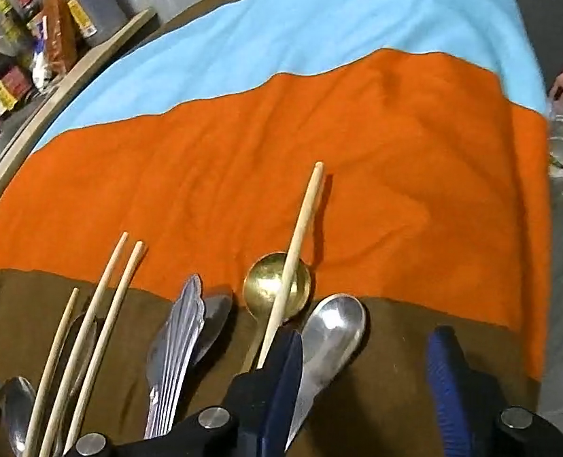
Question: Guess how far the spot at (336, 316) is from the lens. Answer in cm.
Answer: 13.6

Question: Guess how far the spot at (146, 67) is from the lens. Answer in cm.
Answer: 38.7

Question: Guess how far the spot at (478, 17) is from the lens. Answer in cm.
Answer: 22.6

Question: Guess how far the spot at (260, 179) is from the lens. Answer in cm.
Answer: 21.1

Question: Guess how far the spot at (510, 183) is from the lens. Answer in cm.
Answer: 17.0

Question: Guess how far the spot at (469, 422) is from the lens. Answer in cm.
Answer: 7.4

